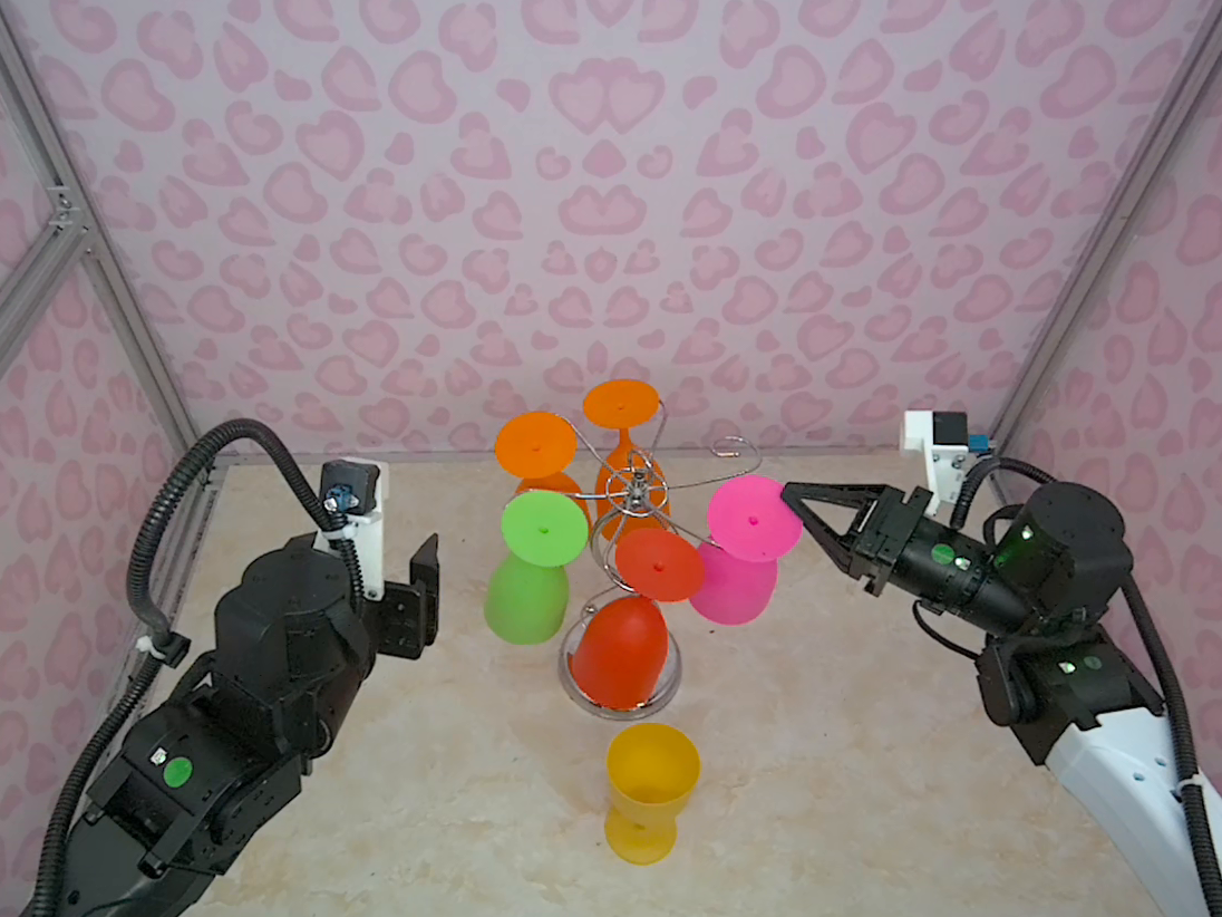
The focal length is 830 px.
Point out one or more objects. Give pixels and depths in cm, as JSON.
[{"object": "yellow plastic wine glass", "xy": [655, 768], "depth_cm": 76.8}, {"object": "green plastic wine glass", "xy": [543, 531], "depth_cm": 71.2}]
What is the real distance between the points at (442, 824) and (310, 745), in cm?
43.8
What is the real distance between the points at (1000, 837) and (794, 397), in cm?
61.4
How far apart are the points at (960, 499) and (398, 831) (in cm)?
63.9
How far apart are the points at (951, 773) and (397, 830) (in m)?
0.61
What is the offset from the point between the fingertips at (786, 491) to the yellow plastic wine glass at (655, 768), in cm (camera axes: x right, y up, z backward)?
-9.5, -25.0, -9.5
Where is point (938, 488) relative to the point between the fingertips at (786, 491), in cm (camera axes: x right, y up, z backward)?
9.7, 0.0, 5.4
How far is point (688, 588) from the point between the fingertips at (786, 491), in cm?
11.3
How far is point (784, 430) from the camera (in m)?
1.24
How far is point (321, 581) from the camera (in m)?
0.45
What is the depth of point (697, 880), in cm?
85.2
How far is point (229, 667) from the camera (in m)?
0.45
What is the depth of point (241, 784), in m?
0.43
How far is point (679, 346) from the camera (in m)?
1.13
